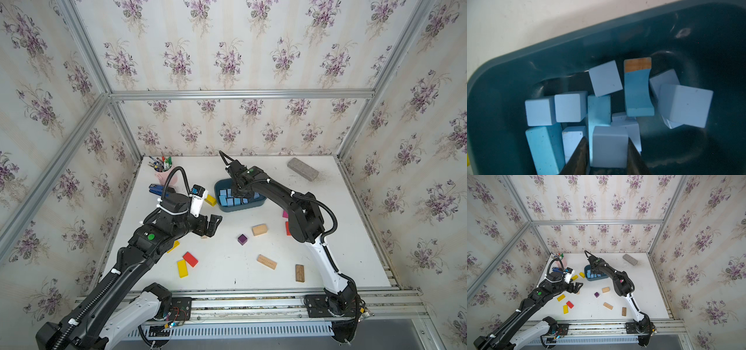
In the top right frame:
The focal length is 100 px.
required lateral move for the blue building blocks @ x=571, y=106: left
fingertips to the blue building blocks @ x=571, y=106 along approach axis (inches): 1.0
